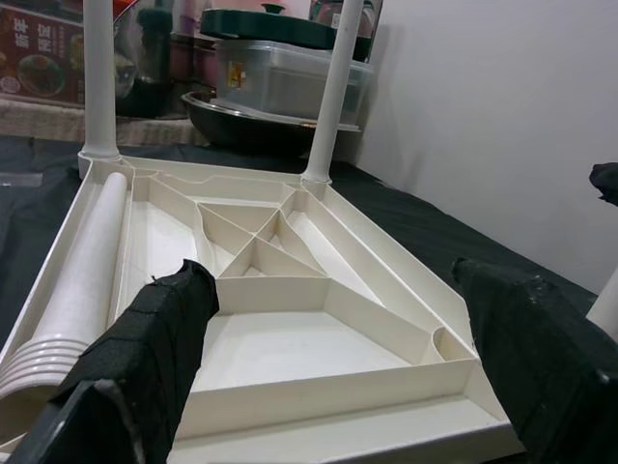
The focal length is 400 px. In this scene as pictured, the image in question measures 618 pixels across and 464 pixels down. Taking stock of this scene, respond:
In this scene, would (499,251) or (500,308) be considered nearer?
(500,308)

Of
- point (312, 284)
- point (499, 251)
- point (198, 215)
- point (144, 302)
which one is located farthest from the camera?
point (499, 251)

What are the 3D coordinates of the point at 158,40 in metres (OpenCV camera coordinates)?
(-0.364, -0.460, 0.932)

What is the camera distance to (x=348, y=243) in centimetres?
44.7

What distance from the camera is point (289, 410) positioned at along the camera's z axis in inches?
7.38

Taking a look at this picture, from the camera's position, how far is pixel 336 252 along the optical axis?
1.474 feet

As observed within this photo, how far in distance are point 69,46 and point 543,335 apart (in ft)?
3.360

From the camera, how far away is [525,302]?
0.247ft

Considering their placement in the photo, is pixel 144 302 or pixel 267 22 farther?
pixel 267 22

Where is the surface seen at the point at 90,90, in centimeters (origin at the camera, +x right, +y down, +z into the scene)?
(-26.6, -17.1, 46.9)

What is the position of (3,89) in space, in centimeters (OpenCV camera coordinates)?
(-62.9, -29.3, 79.7)

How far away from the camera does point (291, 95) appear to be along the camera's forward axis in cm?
78.7

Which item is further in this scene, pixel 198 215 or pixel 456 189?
pixel 456 189

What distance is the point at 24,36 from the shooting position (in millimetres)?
785

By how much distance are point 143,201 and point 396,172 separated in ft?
1.763

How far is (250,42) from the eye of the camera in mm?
767

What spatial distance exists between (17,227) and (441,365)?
1.257 feet

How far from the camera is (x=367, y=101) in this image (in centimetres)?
88.4

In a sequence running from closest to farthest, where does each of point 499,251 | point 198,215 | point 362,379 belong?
1. point 362,379
2. point 198,215
3. point 499,251

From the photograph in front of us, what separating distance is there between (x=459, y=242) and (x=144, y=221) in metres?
0.459

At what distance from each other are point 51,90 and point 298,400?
3.059ft

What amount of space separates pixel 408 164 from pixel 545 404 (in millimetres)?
779

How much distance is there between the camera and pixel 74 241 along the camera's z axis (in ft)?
1.027
